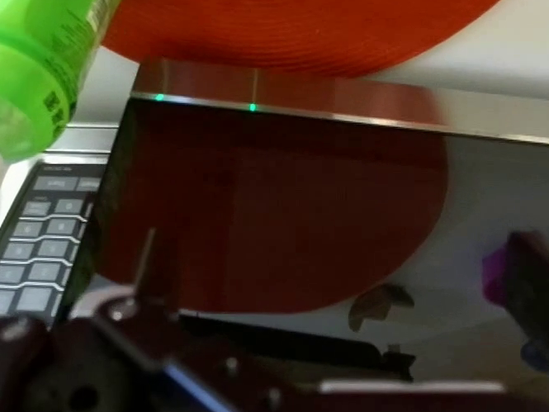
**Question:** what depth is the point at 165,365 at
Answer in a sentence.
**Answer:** The image puts the point at 165,365 at a depth of 9.3 cm.

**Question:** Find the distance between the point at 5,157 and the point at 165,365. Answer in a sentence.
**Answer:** The 3D distance between the point at 5,157 and the point at 165,365 comes to 19.8 cm.

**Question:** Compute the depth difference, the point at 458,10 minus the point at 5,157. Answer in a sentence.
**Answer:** Behind the point at 5,157, at a greater camera distance, sits the point at 458,10, by 12.8 cm.

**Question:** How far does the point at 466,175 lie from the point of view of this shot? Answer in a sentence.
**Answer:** Measured from the camera, the point at 466,175 is 40.3 cm away.

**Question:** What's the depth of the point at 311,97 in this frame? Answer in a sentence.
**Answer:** Along the camera's viewing axis, the point at 311,97 is 39.2 cm out.

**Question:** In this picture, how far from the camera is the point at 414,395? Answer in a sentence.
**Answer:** From the viewpoint of this photo, the point at 414,395 is 9.9 cm away.

